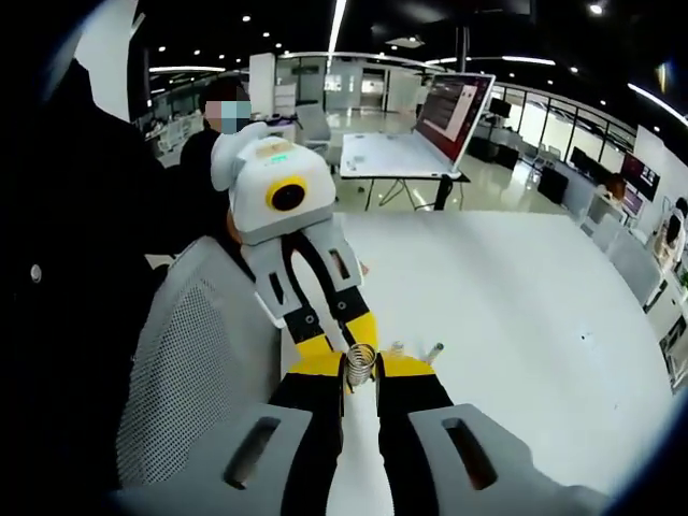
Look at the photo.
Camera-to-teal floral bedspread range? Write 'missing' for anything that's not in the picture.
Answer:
missing
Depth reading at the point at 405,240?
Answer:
About 502 mm from the camera.
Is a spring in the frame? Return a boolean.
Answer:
true
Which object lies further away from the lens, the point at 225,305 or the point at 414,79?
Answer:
The point at 414,79.
